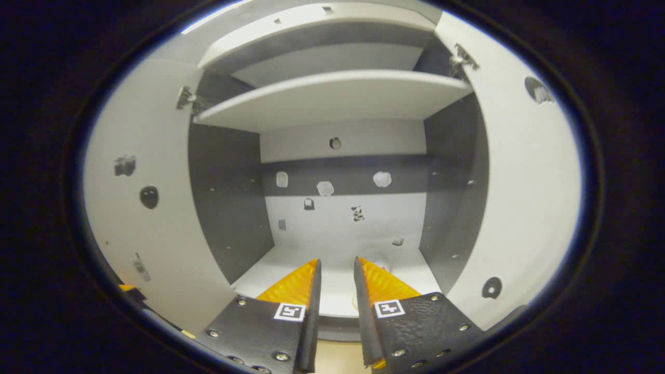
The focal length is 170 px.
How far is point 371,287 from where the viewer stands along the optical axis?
9.2 centimetres

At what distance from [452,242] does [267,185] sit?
20.47 inches

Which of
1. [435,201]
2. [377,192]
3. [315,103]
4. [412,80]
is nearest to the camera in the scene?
[412,80]

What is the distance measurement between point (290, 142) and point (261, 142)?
10.6 centimetres

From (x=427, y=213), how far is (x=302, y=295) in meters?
0.419

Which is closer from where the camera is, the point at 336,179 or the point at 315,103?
the point at 315,103

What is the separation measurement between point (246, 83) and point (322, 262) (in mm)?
641

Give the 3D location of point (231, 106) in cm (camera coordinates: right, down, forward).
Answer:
(-17.1, -16.1, 20.7)

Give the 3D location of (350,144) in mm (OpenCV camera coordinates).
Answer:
(45, -143, 430)

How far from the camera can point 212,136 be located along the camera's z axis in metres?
0.277

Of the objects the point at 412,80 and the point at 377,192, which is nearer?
the point at 412,80

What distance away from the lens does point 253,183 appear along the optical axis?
1.475ft

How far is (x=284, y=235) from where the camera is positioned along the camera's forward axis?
523mm

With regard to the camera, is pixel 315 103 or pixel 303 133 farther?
pixel 303 133

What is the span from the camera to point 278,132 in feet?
1.504

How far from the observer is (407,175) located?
0.416 meters

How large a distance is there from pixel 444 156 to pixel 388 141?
0.166 metres

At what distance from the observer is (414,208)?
43.0cm

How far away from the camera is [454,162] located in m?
0.245

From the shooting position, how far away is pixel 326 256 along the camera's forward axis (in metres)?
0.466

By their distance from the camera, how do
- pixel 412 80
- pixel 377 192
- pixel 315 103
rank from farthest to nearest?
1. pixel 377 192
2. pixel 315 103
3. pixel 412 80

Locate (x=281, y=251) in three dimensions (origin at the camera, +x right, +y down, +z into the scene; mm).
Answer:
(-173, 228, 498)

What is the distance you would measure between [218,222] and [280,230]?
247 millimetres
